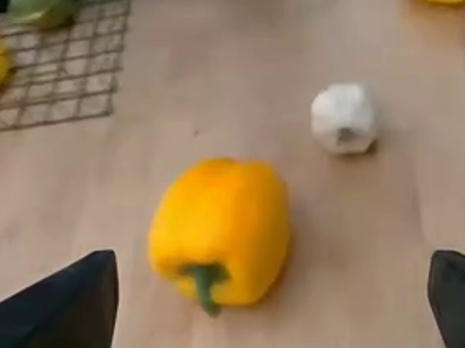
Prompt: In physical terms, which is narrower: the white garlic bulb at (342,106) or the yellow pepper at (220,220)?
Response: The white garlic bulb.

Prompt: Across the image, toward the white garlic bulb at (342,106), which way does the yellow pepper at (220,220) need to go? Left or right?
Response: Right.

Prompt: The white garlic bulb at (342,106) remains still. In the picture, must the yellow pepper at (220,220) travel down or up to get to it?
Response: Up.

